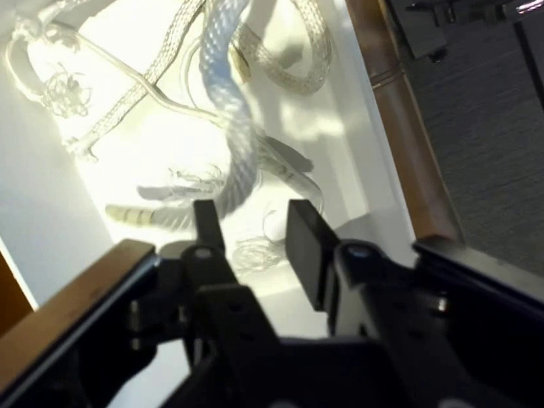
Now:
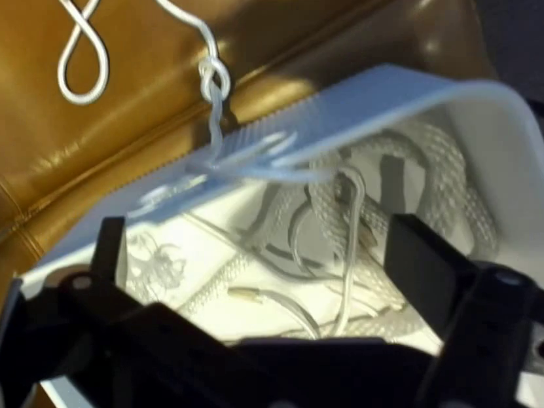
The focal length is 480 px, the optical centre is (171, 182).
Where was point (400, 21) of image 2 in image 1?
out of view
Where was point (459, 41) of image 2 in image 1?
out of view
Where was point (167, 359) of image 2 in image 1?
on the gripper
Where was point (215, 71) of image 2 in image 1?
out of view
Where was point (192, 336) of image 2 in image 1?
on the gripper
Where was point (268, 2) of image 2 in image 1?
out of view
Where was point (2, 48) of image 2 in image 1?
out of view
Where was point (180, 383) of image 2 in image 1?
on the gripper
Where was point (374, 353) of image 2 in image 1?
on the gripper
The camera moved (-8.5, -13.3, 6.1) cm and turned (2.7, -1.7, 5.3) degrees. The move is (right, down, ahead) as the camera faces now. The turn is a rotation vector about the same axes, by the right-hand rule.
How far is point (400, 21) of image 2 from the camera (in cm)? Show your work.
In image 1: out of view, so can't triangulate
Depth by eye ≈ 34.7 cm
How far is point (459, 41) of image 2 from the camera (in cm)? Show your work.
In image 1: out of view, so can't triangulate
Depth by eye ≈ 35.5 cm
